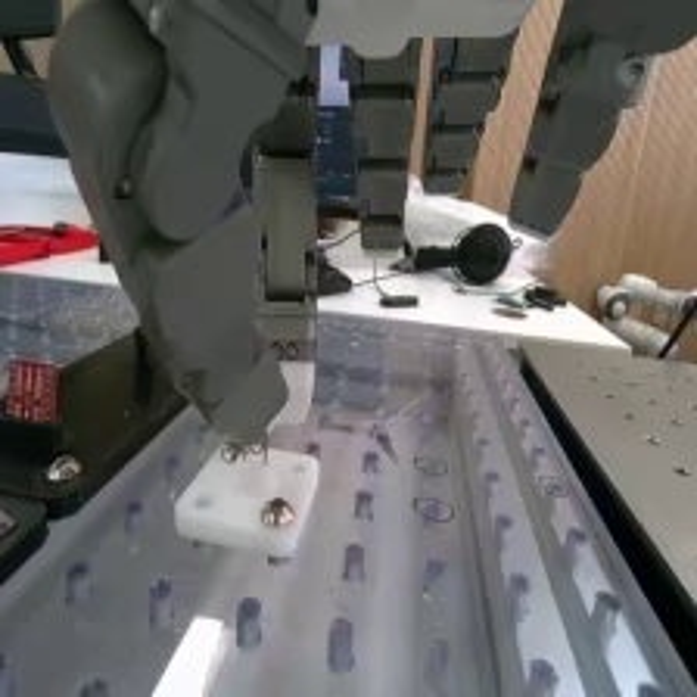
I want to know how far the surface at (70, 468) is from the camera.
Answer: The depth of the surface at (70, 468) is 141 mm.
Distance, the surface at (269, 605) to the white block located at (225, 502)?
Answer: The surface at (269, 605) and the white block located at (225, 502) are 32 mm apart.
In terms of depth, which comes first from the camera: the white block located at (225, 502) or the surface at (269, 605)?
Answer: Between the white block located at (225, 502) and the surface at (269, 605), the lens is nearest to the surface at (269, 605).
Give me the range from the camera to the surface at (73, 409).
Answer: Along the camera's viewing axis, the surface at (73, 409) is 176 mm out.
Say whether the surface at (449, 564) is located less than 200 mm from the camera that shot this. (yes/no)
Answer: Yes.
